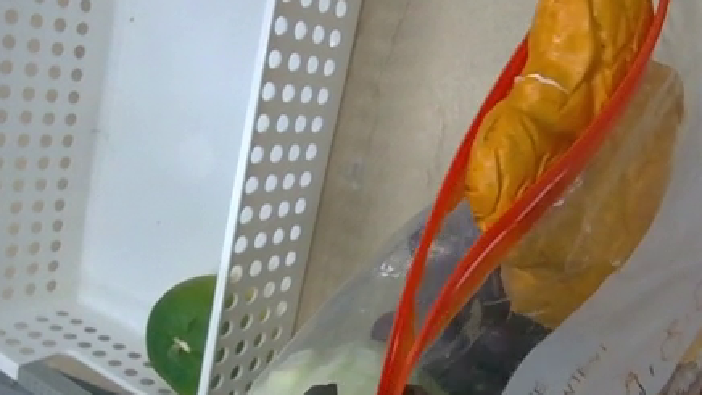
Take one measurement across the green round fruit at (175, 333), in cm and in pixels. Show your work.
Real size ~ 5.9 cm
Edges: (168, 384), (184, 280)
Size in the image = sqrt((184 - 168)**2 + (384 - 280)**2) = 105 px
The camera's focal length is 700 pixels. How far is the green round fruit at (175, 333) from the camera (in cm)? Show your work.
Distance from the camera = focal length * real size / size in the image = 700 * 5.9 / 105 = 39.3 cm
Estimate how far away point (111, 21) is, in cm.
46.5
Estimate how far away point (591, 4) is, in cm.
14.2
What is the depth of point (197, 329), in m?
0.379
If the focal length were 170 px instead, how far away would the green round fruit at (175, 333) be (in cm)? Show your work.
Distance from the camera = focal length * real size / size in the image = 170 * 5.9 / 105 = 9.6 cm
